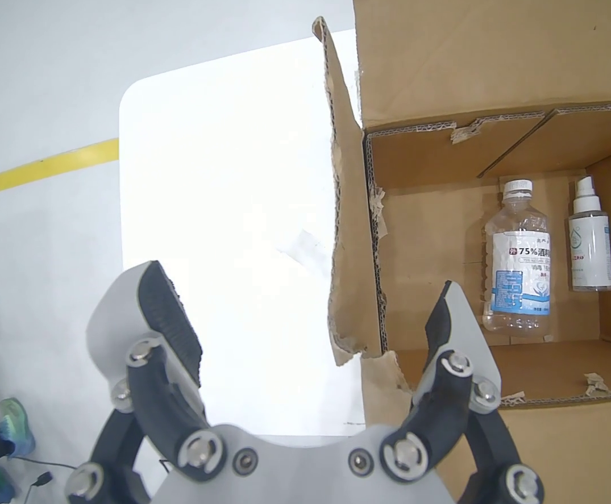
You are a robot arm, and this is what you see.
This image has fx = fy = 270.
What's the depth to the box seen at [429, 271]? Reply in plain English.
The box seen at [429, 271] sits 0.361 m from the camera.

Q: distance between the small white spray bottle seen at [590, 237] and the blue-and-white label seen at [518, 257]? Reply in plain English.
Going straight from the small white spray bottle seen at [590, 237] to the blue-and-white label seen at [518, 257] covers 0.103 m.

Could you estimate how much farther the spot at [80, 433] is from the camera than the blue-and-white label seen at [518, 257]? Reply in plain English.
With the blue-and-white label seen at [518, 257] set to zero depth, the spot at [80, 433] sits at 0.785 m.

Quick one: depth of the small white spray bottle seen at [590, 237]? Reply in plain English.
Seen from the camera, the small white spray bottle seen at [590, 237] lies at a depth of 0.299 m.

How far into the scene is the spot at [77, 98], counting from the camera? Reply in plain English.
The range from the camera to the spot at [77, 98] is 1.247 m.

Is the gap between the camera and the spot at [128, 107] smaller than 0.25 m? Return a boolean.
false

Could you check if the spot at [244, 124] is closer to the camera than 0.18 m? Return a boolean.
false

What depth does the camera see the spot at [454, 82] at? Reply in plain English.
The camera sees the spot at [454, 82] at a depth of 0.213 m.

